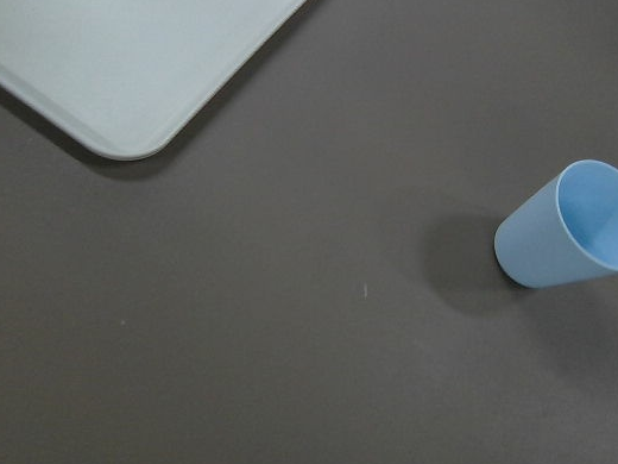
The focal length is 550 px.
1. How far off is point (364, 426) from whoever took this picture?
Depth: 13.3 in.
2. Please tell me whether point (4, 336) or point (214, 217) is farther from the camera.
Point (214, 217) is farther.
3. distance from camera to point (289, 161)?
It's about 15.3 in away.
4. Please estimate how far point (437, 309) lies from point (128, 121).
About 9.6 in apart.
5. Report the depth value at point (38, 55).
14.1 in.
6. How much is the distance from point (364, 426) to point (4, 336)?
Best guess: 8.3 in.
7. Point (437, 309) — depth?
About 15.1 in from the camera.
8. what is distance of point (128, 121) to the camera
Estimated at 14.2 in.
